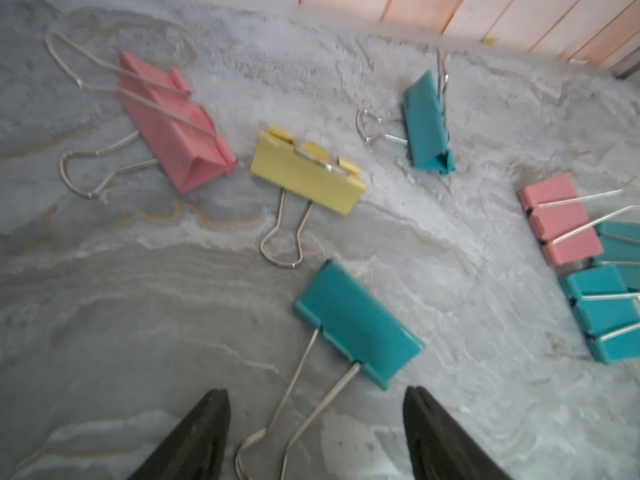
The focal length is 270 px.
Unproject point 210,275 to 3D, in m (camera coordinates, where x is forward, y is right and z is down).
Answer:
(0.105, -0.043, 0.013)

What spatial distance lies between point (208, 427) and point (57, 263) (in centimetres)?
7.4

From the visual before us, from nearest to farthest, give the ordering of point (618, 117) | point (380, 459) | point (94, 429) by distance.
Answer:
point (94, 429) < point (380, 459) < point (618, 117)

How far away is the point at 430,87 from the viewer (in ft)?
0.517

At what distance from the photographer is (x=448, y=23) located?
0.235 meters

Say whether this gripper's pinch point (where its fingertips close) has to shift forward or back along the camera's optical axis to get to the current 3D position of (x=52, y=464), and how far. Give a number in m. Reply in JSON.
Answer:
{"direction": "back", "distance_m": 0.019}

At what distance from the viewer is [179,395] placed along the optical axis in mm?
90

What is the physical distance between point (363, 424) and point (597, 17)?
15.00 inches

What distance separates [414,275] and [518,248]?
83 millimetres

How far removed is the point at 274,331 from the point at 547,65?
0.335 m

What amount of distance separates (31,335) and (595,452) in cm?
25.9

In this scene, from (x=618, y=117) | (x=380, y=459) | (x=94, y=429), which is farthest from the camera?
(x=618, y=117)

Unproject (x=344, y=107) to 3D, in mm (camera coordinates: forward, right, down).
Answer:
(155, 14, -71)

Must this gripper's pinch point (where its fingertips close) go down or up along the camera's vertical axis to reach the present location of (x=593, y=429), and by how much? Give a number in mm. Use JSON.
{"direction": "down", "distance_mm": 45}

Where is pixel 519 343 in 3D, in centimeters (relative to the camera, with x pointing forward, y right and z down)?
(14.9, 11.0, 5.3)

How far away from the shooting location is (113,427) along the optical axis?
82 millimetres

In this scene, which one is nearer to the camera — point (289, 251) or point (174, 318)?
point (174, 318)

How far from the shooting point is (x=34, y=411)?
3.06 inches

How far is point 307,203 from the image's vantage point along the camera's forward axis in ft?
0.422

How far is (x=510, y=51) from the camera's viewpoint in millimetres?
245

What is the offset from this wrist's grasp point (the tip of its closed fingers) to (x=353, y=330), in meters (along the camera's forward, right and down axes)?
(0.013, 0.015, -0.019)

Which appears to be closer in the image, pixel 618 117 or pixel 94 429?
pixel 94 429

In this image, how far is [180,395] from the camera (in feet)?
0.297

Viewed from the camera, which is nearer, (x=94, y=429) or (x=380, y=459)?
(x=94, y=429)

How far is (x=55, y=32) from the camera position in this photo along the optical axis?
11.0 cm

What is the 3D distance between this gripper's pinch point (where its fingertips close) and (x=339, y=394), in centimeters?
1.8

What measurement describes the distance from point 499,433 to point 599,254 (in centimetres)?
14.0
